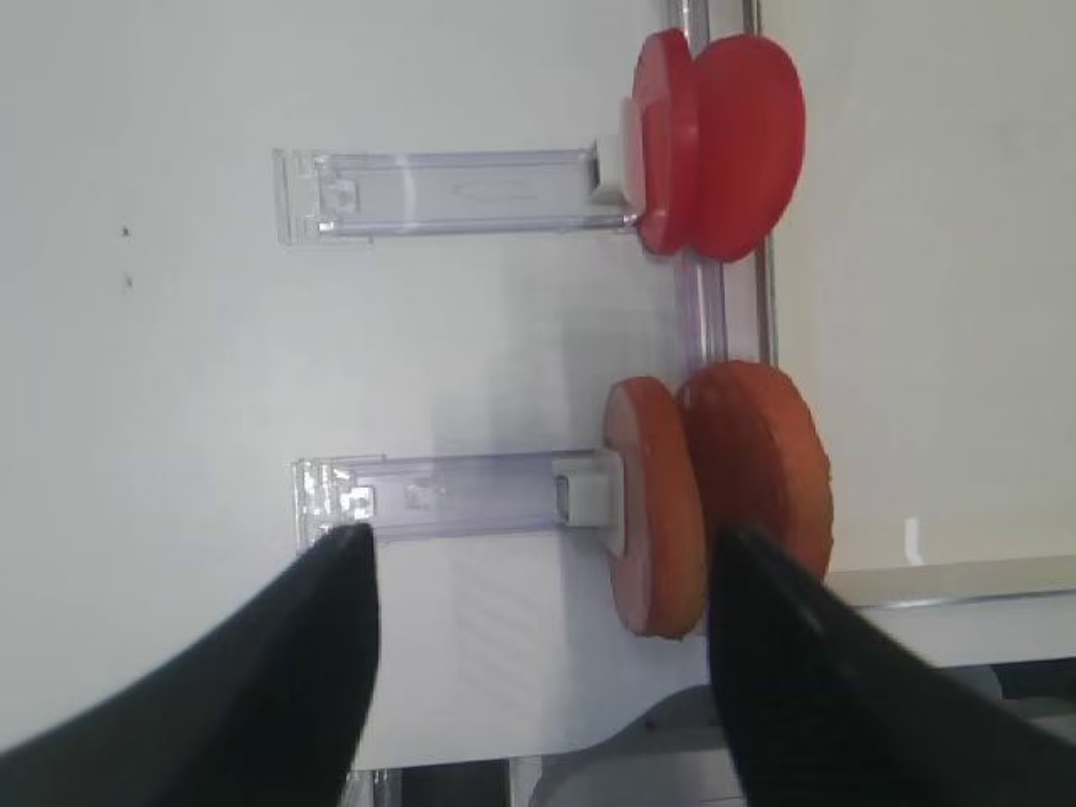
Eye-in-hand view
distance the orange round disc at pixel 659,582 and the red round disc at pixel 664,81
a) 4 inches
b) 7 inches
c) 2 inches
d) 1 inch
b) 7 inches
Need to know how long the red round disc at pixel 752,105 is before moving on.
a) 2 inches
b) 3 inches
b) 3 inches
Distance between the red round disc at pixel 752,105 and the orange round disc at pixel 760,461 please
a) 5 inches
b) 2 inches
a) 5 inches
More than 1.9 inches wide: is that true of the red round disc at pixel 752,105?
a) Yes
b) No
b) No
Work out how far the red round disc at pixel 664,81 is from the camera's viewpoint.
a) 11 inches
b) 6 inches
a) 11 inches
